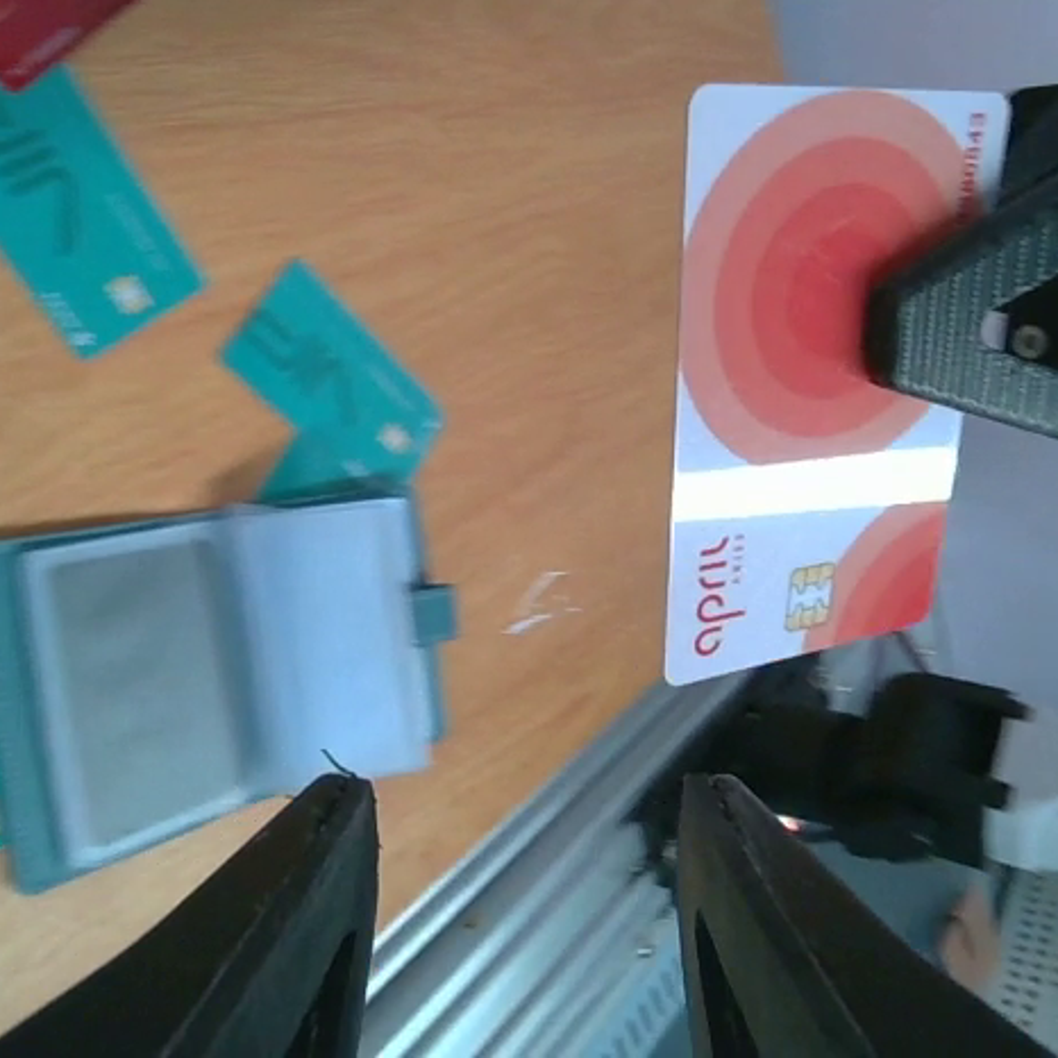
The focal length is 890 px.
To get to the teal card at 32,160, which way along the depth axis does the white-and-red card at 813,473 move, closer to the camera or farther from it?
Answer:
Farther
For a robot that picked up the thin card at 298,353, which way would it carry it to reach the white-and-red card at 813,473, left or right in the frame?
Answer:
Right
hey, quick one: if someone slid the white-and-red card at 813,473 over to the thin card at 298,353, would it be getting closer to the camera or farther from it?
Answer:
Farther
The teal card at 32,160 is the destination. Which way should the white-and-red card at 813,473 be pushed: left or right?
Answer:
Left
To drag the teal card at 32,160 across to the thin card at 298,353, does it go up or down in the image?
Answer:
Down
